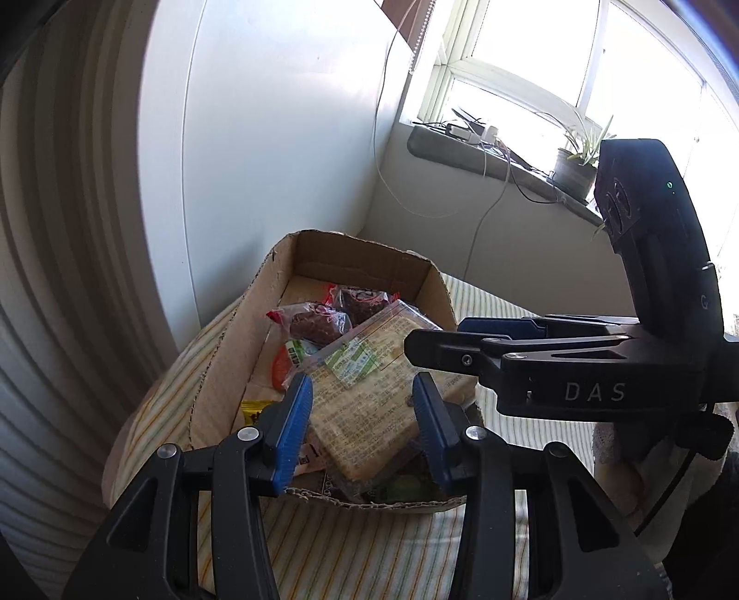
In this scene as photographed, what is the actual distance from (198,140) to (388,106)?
0.53 metres

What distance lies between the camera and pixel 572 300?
0.70 meters

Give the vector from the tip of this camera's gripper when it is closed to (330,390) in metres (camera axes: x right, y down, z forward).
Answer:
(-0.021, 0.018, 0.042)

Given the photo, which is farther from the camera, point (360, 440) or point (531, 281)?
point (531, 281)

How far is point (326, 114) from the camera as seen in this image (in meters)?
0.32

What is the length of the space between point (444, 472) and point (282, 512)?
14.1 centimetres

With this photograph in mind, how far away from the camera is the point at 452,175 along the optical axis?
0.66m

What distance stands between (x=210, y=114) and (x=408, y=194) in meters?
0.64

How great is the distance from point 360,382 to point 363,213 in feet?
2.07

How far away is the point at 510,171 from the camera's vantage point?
1.943ft

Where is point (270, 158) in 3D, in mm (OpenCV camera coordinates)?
(-100, -160, 264)

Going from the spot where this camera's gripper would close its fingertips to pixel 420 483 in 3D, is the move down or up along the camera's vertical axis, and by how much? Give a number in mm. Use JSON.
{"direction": "down", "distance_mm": 86}

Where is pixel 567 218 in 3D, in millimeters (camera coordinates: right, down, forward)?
(546, -238, 590)

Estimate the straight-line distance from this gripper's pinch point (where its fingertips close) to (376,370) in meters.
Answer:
0.05

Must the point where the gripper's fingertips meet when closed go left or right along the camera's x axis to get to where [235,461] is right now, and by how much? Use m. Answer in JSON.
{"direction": "left", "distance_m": 0.036}

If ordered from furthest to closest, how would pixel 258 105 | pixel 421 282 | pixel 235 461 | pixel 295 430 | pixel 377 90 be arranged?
1. pixel 377 90
2. pixel 421 282
3. pixel 258 105
4. pixel 295 430
5. pixel 235 461

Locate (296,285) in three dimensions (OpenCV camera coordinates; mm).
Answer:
(-80, -26, 332)

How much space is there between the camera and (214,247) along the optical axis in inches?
9.48

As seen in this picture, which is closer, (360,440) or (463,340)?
(463,340)

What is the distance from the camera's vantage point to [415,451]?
15.2 centimetres

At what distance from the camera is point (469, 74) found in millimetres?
965

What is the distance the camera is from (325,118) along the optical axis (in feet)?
1.07

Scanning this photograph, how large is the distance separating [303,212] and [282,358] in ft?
0.83

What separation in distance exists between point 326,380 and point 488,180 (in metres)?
0.68

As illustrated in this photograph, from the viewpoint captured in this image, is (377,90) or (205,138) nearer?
(205,138)

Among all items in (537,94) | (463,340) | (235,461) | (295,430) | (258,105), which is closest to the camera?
(235,461)

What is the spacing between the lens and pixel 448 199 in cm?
69.3
